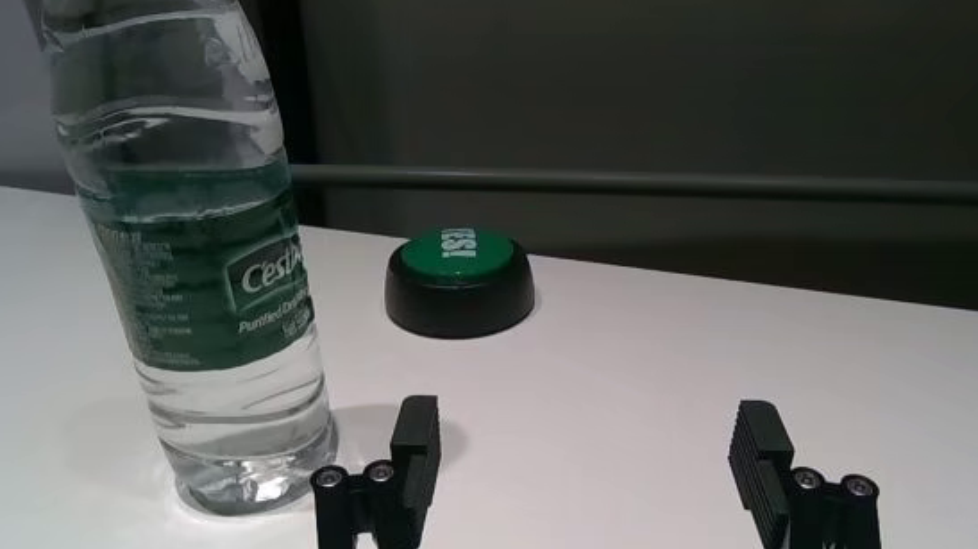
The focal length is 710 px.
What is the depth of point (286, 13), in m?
0.909
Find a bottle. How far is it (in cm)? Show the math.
Pixel: (165, 109)
Edges: (87, 221), (286, 170)
Size in the image = sqrt((286 - 87)^2 + (221 - 170)^2) = 205 px
Physical size ≈ 6.0 cm
Distance from the camera = focal length * physical size / size in the image = 710 * 6.0 / 205 = 20.8 cm
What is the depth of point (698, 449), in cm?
30.9
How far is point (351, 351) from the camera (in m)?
0.376
